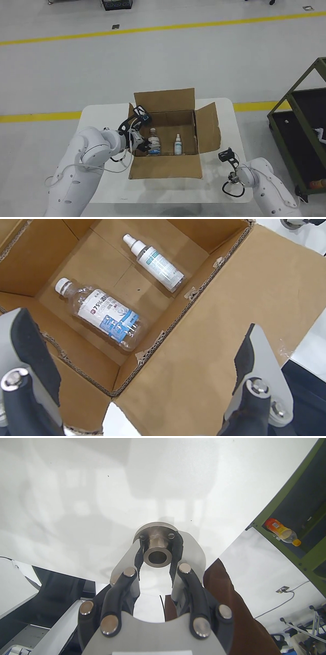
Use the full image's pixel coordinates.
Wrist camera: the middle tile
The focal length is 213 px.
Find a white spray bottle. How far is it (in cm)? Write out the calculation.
Position in the image: (156, 263)
Edge pixels: (124, 235), (179, 286)
Apparent size = sqrt((179 - 124)^2 + (286 - 235)^2) = 75 px
Actual size: about 14.2 cm
Depth = focal length * actual size / apparent size = 213 * 14.2 / 75 = 40.3 cm
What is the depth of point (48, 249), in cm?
34.7
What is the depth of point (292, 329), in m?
0.221
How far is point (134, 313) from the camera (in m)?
0.379
